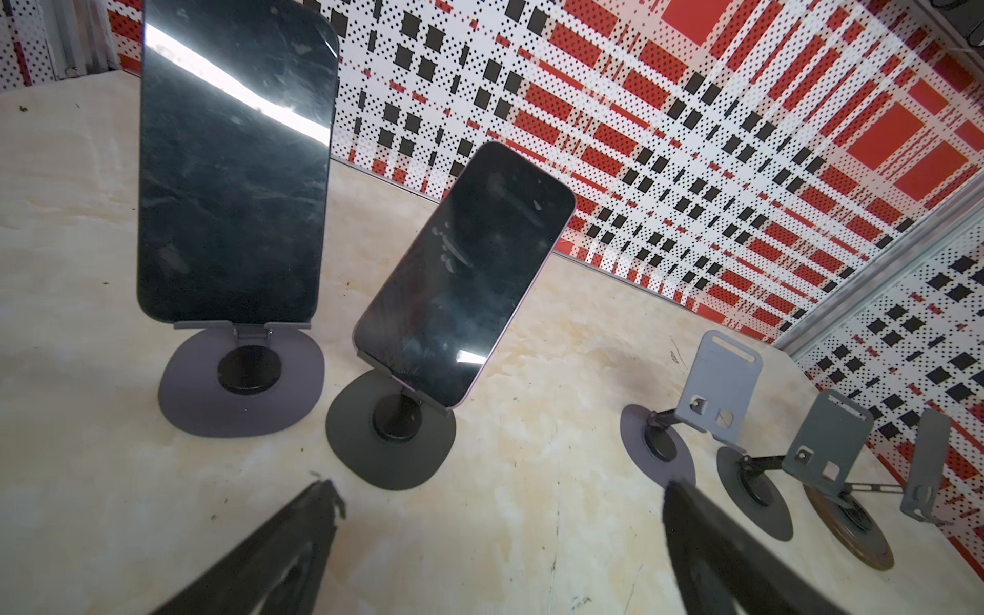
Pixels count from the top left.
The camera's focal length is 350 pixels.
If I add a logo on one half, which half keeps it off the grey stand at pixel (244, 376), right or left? Right
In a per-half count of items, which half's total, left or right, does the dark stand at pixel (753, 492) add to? Right
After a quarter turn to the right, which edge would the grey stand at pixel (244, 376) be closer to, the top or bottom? Top
